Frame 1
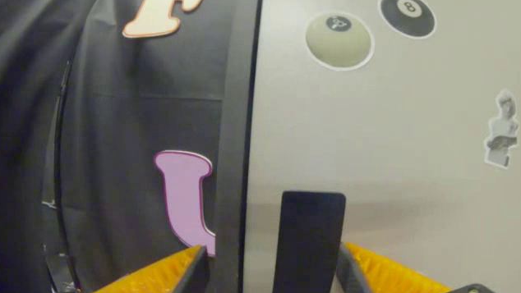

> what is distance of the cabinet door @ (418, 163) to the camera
16 cm.
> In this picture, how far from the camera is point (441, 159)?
16 cm.
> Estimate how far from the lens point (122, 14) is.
60 cm.
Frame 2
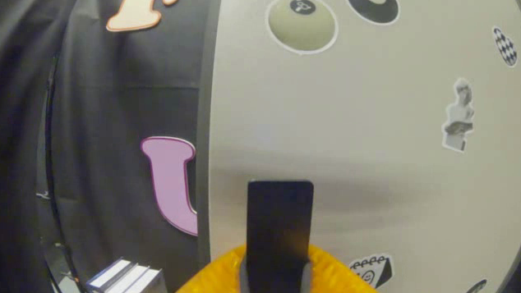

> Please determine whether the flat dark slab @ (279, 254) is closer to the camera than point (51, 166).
Yes.
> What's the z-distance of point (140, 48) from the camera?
57 cm.
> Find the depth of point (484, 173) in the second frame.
19 cm.
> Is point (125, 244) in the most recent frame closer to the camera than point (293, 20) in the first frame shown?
No.
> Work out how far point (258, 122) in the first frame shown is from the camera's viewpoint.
17 cm.
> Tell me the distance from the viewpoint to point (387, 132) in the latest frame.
18 cm.
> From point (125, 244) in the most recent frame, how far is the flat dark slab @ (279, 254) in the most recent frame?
63 cm.
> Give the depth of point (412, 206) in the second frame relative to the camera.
18 cm.
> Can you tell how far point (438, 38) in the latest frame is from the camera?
18 cm.
